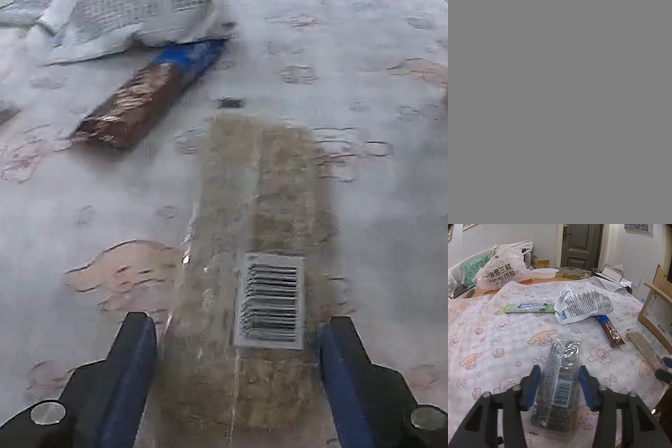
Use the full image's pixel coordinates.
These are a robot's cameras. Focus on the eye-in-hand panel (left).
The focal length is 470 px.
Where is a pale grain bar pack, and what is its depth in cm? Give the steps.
Position in the image: (257, 254)
Edges: (178, 285), (320, 293)
Apparent size = sqrt((320 - 178)**2 + (293 - 285)**2) = 142 px
True size ~ 4.1 cm
Depth = focal length * true size / apparent size = 470 * 4.1 / 142 = 13.6 cm
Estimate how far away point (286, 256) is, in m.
0.14
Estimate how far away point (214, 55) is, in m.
0.24
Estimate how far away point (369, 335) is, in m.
0.13
